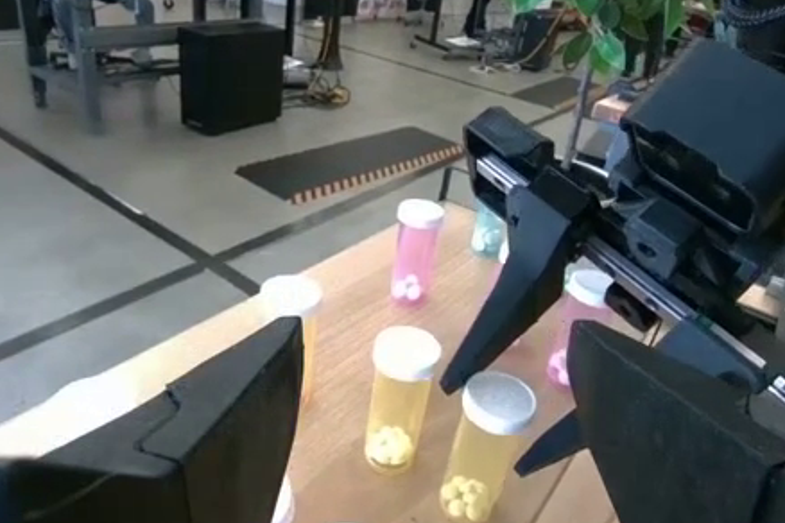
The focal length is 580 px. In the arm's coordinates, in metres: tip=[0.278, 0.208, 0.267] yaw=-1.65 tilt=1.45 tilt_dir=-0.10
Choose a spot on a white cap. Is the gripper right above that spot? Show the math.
White cap: pixel (500, 403)
Where the gripper would land: below the picture
Offset right in the picture ~ 0.037 m
Offset up in the picture ~ 0.072 m
Picture right, in the arm's axes = (cos(yaw), sin(yaw)) = (cos(-1.65), sin(-1.65)) = (-0.079, -0.997)
Picture up, in the arm's axes = (-sin(yaw), cos(yaw)) = (0.997, -0.079)
Move = offset right * picture right + offset up * picture up = 0.037 * (-0.079, -0.997) + 0.072 * (0.997, -0.079) = (0.069, -0.043) m
New position = tip + move = (0.278, 0.208) + (0.069, -0.043) = (0.347, 0.165) m
Distance to move = sqrt(0.069**2 + (-0.043)**2) = 0.081 m
Lined up (within 0.02 m)? 0.081 >= 0.02, so no
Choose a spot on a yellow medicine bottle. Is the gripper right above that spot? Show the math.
Yellow medicine bottle: pixel (409, 350)
Where the gripper would land: below the picture
Offset right in the picture ~ 0.004 m
Offset up in the picture ~ 0.096 m
Picture right, in the arm's axes = (cos(yaw), sin(yaw)) = (cos(-1.65), sin(-1.65)) = (-0.079, -0.997)
Picture up, in the arm's axes = (-sin(yaw), cos(yaw)) = (0.997, -0.079)
Move = offset right * picture right + offset up * picture up = 0.004 * (-0.079, -0.997) + 0.096 * (0.997, -0.079) = (0.095, -0.012) m
New position = tip + move = (0.278, 0.208) + (0.095, -0.012) = (0.373, 0.196) m
Distance to move = sqrt(0.095**2 + (-0.012)**2) = 0.096 m
Lined up (within 0.02 m)? 0.096 >= 0.02, so no
